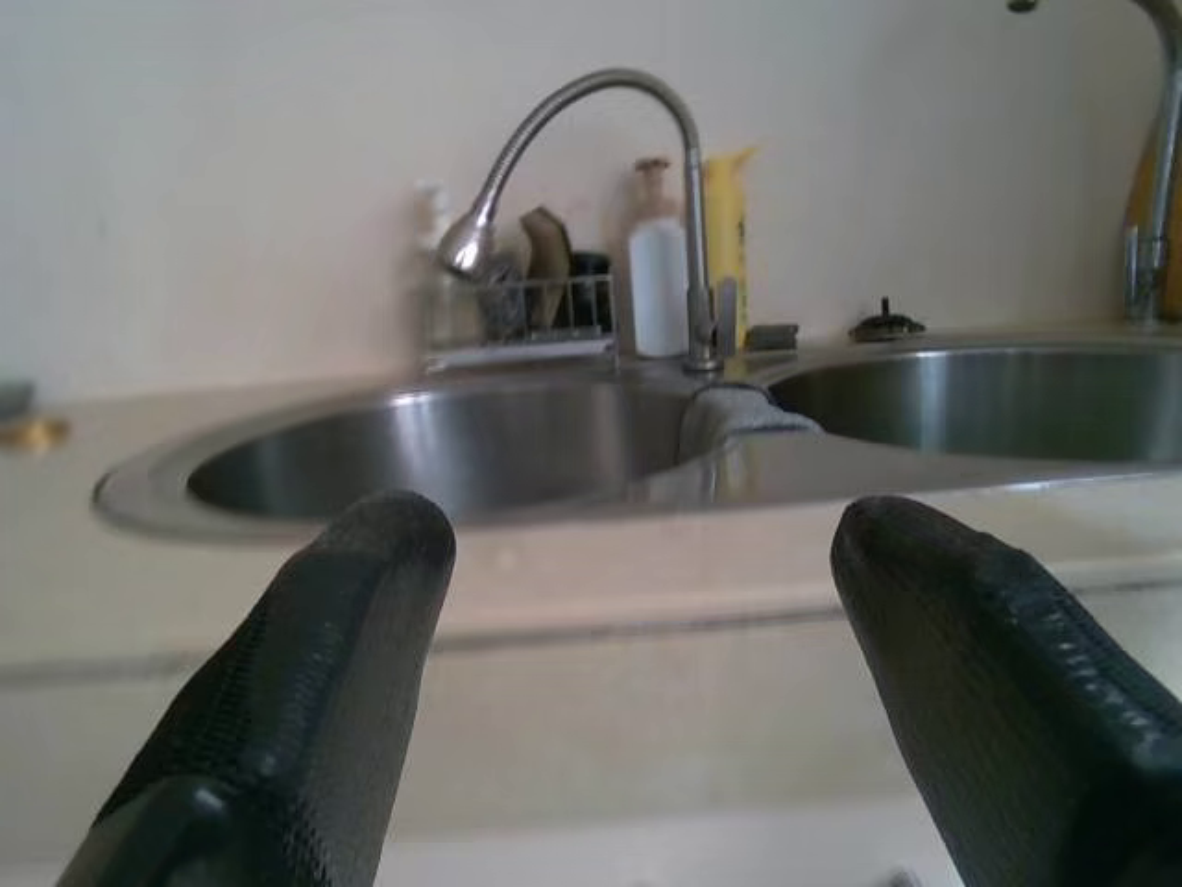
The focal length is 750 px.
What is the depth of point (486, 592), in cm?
26.9
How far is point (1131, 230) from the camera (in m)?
0.747
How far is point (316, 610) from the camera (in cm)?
6.7
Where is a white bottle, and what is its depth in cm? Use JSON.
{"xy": [658, 278], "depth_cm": 73.3}
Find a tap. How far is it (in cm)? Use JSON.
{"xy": [466, 248], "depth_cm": 54.1}
